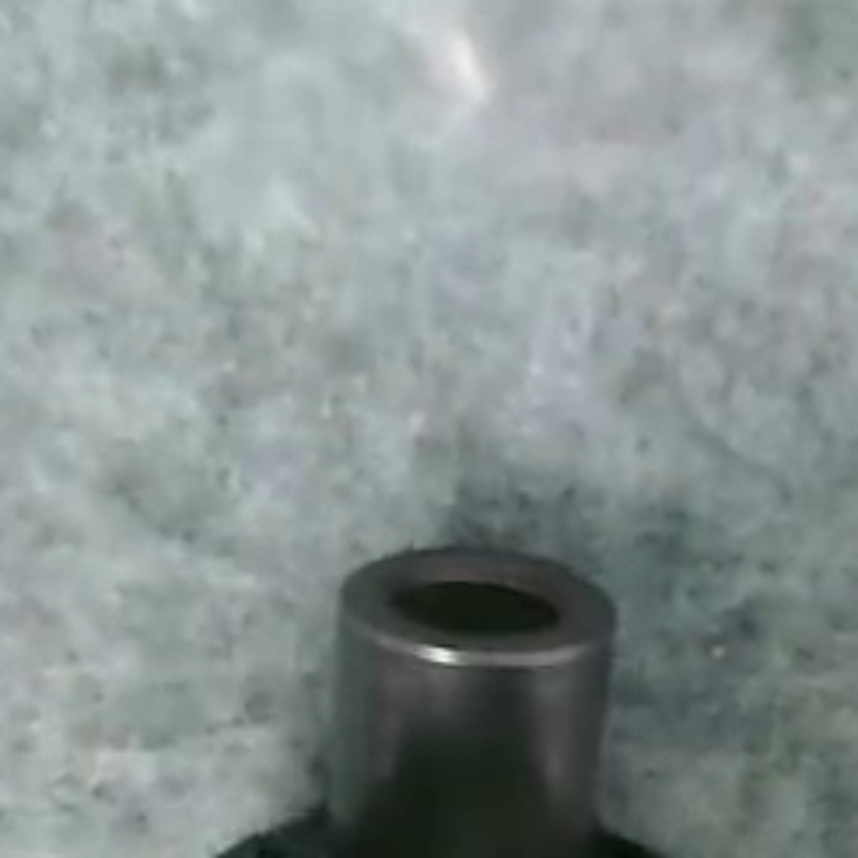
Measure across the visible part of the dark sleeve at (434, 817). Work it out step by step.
True size ≈ 1.8 cm
Opposite edges: (327, 808), (592, 831)
Size in pixels = √((592 − 327)² + (831 − 808)²) = 266 px
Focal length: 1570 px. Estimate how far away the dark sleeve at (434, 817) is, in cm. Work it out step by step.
Depth = focal length × true size / size in pixels = 1570 × 1.8 / 266 = 10.6 cm
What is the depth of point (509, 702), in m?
0.100
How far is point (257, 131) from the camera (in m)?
0.109
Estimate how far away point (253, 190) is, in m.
0.110
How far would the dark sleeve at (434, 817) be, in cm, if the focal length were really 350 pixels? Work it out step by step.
Depth = focal length × true size / size in pixels = 350 × 1.8 / 266 = 2.4 cm
